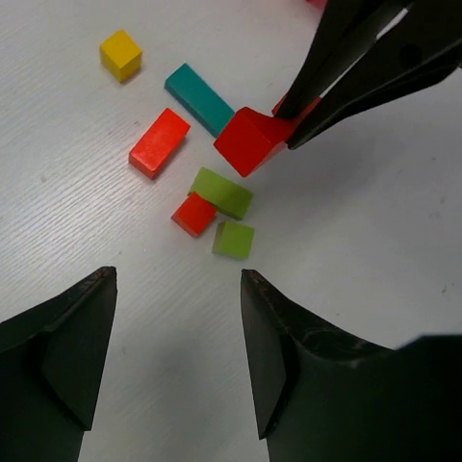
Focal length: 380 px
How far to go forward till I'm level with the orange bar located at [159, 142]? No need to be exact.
Looks like 0.16 metres.
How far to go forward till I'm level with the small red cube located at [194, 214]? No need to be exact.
Looks like 0.12 metres.
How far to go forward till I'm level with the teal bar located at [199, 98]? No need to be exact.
Looks like 0.21 metres.
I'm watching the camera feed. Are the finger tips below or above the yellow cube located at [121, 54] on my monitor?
In the photo, the finger tips are below the yellow cube located at [121, 54].
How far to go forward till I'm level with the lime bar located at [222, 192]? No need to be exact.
Looks like 0.14 metres.
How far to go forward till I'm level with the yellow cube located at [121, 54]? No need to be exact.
Looks like 0.22 metres.
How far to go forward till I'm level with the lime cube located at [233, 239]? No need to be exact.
Looks like 0.11 metres.
